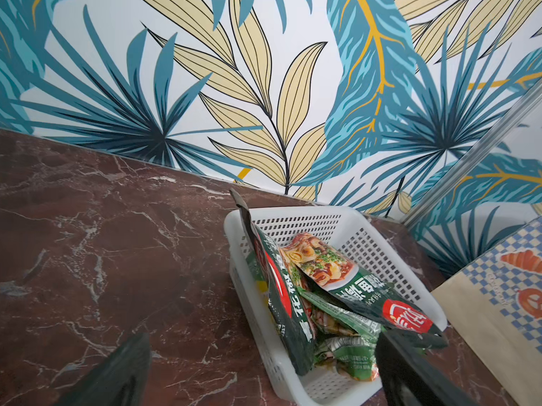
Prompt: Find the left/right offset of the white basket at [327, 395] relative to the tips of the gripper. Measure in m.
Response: The left/right displacement of the white basket at [327, 395] relative to the tool tip is 0.073 m to the right.

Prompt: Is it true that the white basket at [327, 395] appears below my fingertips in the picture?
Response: Yes.

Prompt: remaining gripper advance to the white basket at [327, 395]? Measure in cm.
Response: To be level with the white basket at [327, 395], the gripper must still advance 8.4 cm.

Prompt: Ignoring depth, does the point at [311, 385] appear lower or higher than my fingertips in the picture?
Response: In the picture, the point at [311, 385] appears lower than the fingertips.

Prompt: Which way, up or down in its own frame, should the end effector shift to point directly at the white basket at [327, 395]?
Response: To aim directly at the white basket at [327, 395], the end effector must shift, in its own frame, down.

